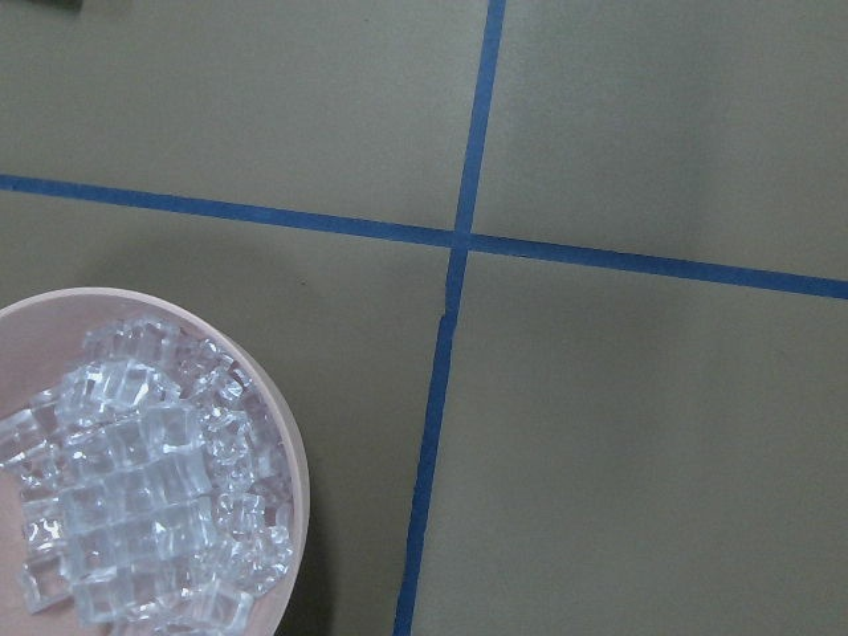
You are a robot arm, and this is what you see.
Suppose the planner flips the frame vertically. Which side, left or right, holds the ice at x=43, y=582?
left
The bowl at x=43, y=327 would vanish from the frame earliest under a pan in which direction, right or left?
right
